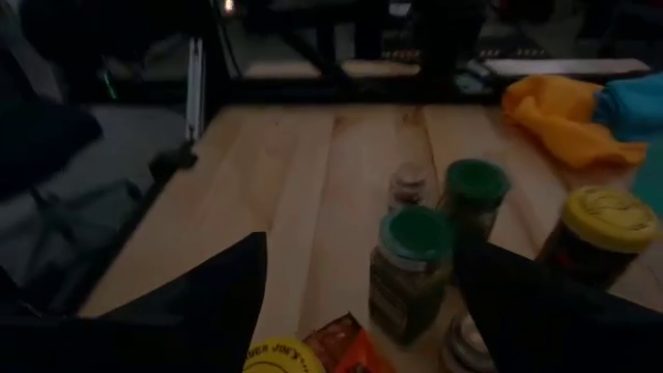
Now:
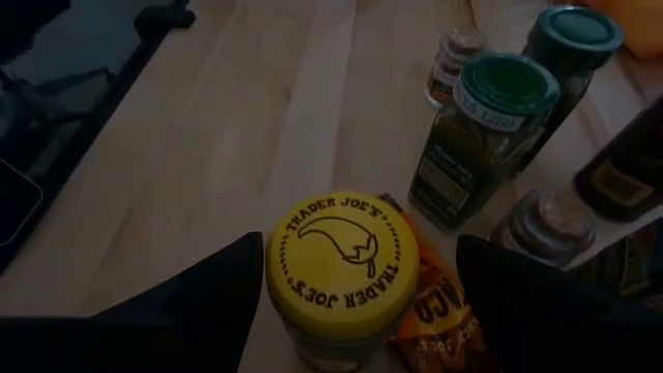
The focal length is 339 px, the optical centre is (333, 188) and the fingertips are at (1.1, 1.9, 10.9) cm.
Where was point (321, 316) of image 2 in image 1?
out of view
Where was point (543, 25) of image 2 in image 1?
[450, 178]
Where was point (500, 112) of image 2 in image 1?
[408, 259]
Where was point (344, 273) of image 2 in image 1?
out of view
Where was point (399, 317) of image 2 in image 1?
out of view
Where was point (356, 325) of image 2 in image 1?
out of view
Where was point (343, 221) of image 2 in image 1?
[271, 365]
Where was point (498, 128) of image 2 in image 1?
[410, 269]
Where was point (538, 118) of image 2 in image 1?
[441, 259]
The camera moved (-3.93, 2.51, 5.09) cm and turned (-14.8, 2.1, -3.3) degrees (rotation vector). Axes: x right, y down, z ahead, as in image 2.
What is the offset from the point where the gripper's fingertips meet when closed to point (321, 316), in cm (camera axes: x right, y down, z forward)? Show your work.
Same point in image 1: out of view, so can't triangulate
Estimated depth ≈ 9.3 cm
Right of the camera = (x − centre x) × depth / focal length = (321 − 333) × 9.3 / 339 = -0.3 cm
Down from the camera = (y − centre y) × depth / focal length = (316 − 188) × 9.3 / 339 = 3.5 cm
Offset = (right, down, depth) − fingertips = (-0.3, 3.5, 9.3) − (1.1, 1.9, 10.9) = (-1.4, 1.6, -1.6) cm
Between the fingers? maybe
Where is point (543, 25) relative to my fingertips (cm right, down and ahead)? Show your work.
Same point in image 1: (450, 178)
Lens distortion: small
Without the rotation = (450, 178) rotated by (14.8, -2.1, 3.3) degrees = (443, 95)
Disparity in x = 443 − 543 = -100 px
Pixels from centre = 443 − 333 = 110 px
Depth = (focal length × move right − pixels from centre × move ahead) / disparity = (339 × (-3.93) − 110 × 5.09) / (-100) = (-1332.27 − 559.9) / (-100) = -1892.17 / (-100) = 18.9 cm
Right of the camera = (x − centre x) × depth / focal length = (543 − 333) × 18.9 / 339 = 11.7 cm
Down from the camera = (y − centre y) × depth / focal length = (25 − 188) × 18.9 / 339 = -9.1 cm
Offset = (right, down, depth) − fingertips = (11.7, -9.1, 18.9) − (1.1, 1.9, 10.9) = (10.6, -11.0, 8.0) cm
Between the fingers? no
